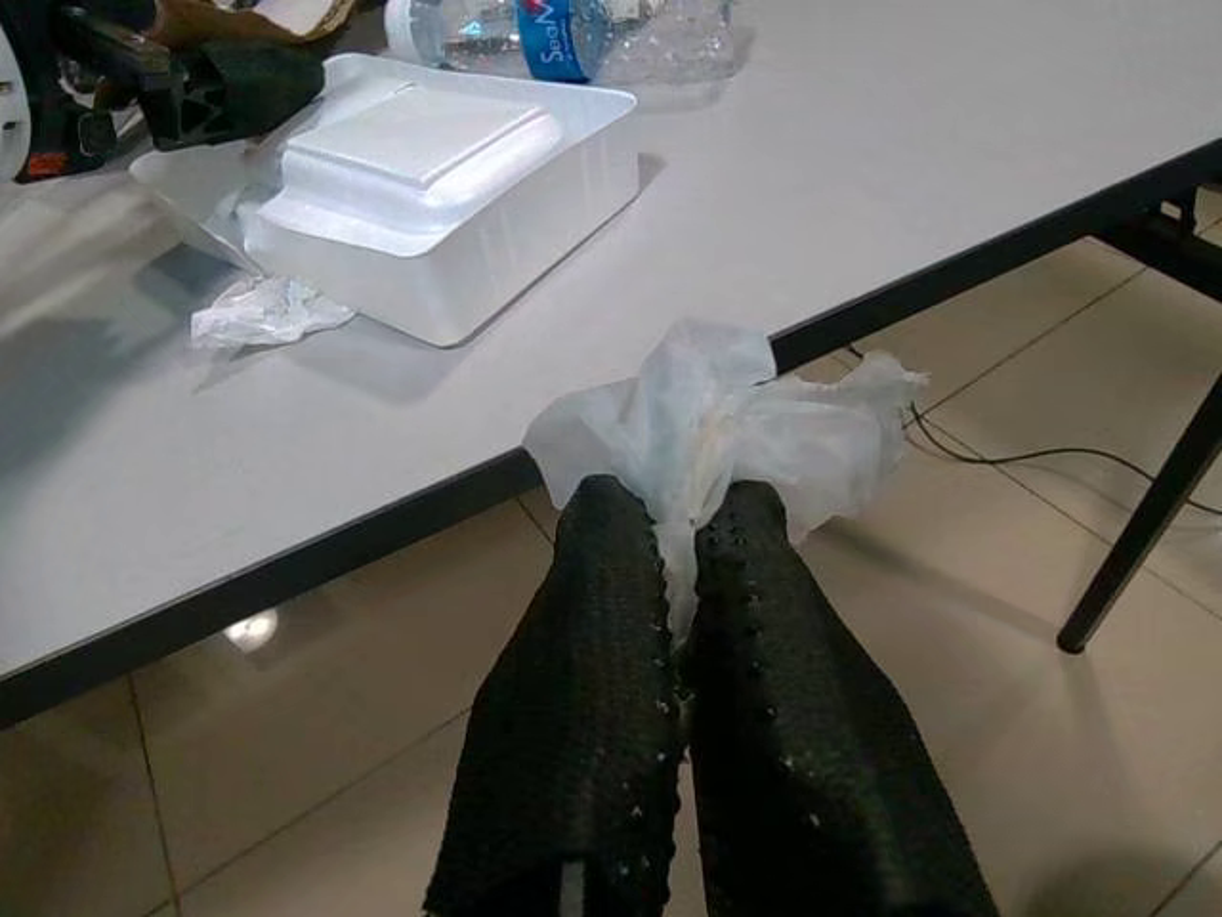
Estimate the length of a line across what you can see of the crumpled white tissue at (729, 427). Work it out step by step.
Physical size ≈ 3.0 cm
Edge pixels: (662, 339), (810, 532)
Size in the image = √((810 - 662)² + (532 - 339)²) = 243 px
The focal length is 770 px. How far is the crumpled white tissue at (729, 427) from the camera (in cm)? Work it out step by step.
Depth = focal length · physical size / size in the image = 770 · 3.0 / 243 = 9.5 cm
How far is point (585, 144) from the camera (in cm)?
23.6
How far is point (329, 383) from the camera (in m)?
0.23
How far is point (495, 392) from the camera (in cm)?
21.3
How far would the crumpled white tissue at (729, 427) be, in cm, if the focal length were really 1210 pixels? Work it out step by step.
Depth = focal length · physical size / size in the image = 1210 · 3.0 / 243 = 14.9 cm
